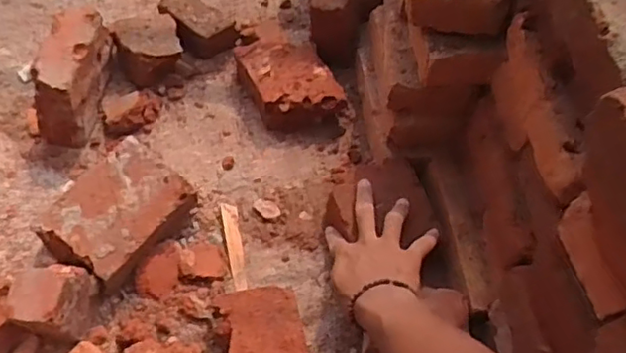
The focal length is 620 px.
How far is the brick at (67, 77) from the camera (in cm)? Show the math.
Opposite edges: (85, 7), (53, 144)
Physical size ≈ 17.6 cm
Size in pixels = √((85 − 53)² + (144 − 7)²) = 141 px
Distance from the camera = focal length × physical size / size in pixels = 620 × 17.6 / 141 = 77.4 cm
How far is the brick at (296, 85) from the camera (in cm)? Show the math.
Opposite edges: (242, 85), (340, 86)
Physical size ≈ 13.2 cm
Size in pixels = √((340 − 242)² + (86 − 85)²) = 98 px
Distance from the camera = focal length × physical size / size in pixels = 620 × 13.2 / 98 = 83.5 cm
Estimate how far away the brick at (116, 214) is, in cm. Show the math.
Opposite edges: (160, 159), (59, 261)
Physical size ≈ 15.5 cm
Size in pixels = √((160 − 59)² + (261 − 159)²) = 144 px
Distance from the camera = focal length × physical size / size in pixels = 620 × 15.5 / 144 = 66.7 cm
